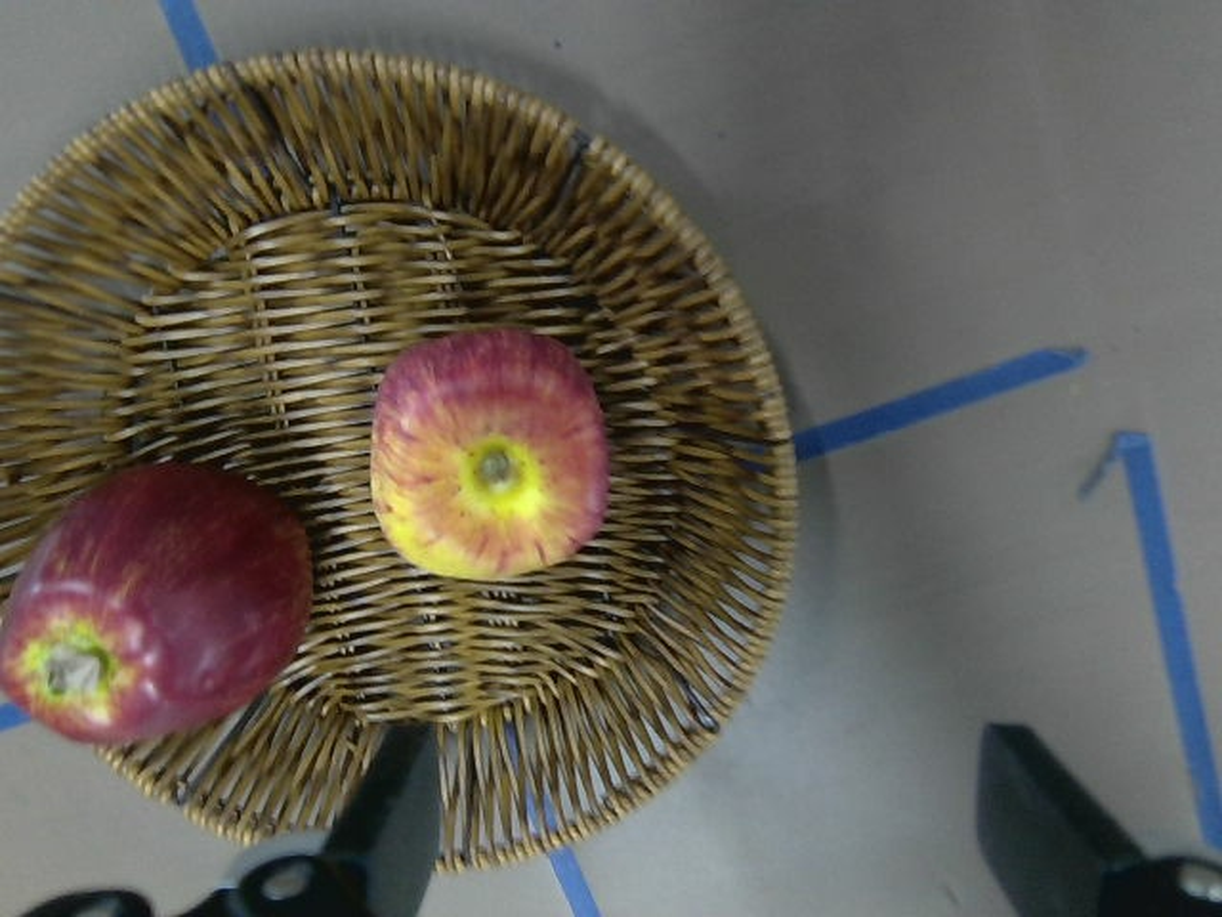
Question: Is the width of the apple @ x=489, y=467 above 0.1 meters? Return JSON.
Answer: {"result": false}

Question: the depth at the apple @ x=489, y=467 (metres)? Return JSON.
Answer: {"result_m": 0.241}

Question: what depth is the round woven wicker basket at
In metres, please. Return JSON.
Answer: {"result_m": 0.279}

